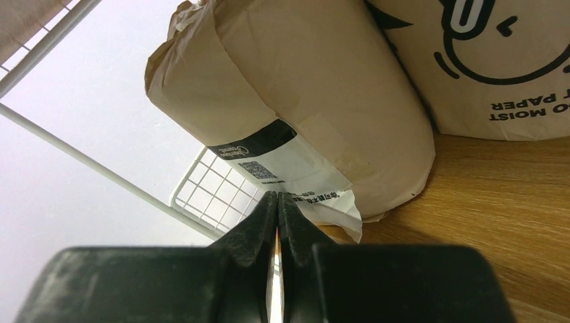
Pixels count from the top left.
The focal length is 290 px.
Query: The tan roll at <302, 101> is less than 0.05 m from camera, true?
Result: no
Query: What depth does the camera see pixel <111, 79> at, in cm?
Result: 48.5 cm or so.
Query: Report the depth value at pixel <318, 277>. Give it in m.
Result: I'd say 0.032 m.
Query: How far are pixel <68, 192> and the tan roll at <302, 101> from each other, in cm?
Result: I get 53.7 cm.
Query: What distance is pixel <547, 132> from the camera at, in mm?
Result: Roughly 105 mm from the viewpoint.
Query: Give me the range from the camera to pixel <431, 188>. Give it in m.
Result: The depth is 0.133 m.
